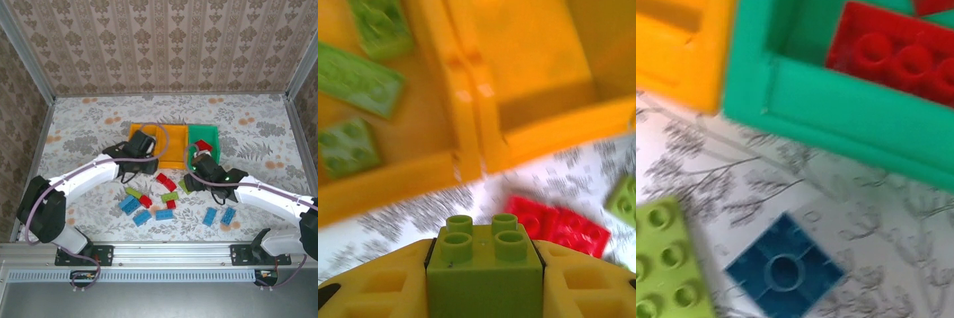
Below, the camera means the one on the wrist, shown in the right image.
The breadth of the small blue brick located at (785, 273) is about 3 centimeters.
The image puts the small blue brick located at (785, 273) at a depth of 16 centimeters.
